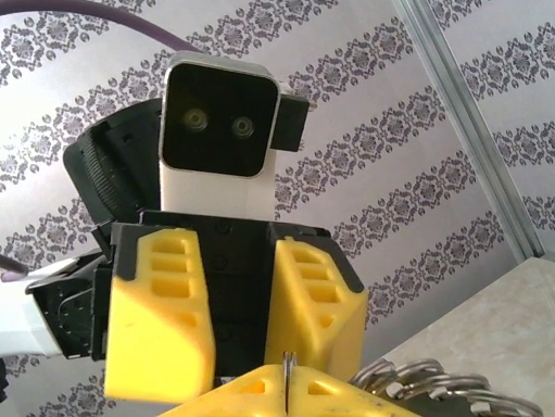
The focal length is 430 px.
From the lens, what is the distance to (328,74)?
758 millimetres

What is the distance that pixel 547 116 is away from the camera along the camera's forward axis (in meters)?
0.635

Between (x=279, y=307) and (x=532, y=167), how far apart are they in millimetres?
727

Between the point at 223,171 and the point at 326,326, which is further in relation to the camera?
the point at 223,171

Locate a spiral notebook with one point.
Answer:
[450,384]

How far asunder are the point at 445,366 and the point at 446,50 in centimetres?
53.6

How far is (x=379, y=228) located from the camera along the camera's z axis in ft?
2.590

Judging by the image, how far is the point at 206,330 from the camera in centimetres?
10.6

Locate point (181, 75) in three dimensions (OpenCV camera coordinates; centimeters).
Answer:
(-3.5, -4.9, 16.1)

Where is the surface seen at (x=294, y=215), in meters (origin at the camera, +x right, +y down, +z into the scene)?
(0.031, 0.013, 0.764)

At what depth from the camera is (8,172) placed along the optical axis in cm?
68.9

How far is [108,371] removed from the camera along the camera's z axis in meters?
0.113

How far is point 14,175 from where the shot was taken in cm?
69.1

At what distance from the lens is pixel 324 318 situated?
0.399 feet

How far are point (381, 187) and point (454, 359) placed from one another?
0.320m

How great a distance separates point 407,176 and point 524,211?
9.21 inches

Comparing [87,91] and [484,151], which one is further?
[484,151]

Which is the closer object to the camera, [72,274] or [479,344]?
[72,274]
